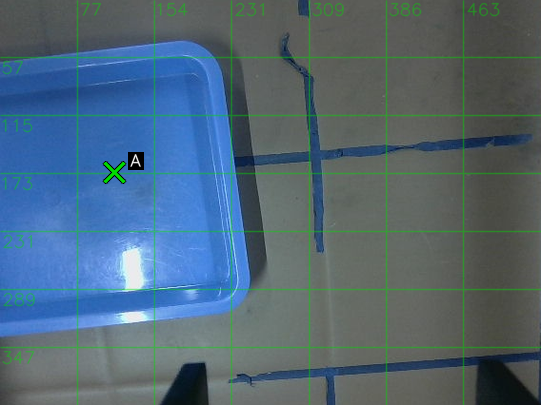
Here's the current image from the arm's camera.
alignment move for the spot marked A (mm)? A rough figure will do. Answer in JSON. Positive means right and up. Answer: {"right_mm": -210, "up_mm": 64}
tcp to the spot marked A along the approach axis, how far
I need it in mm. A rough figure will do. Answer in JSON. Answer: {"result_mm": 303}
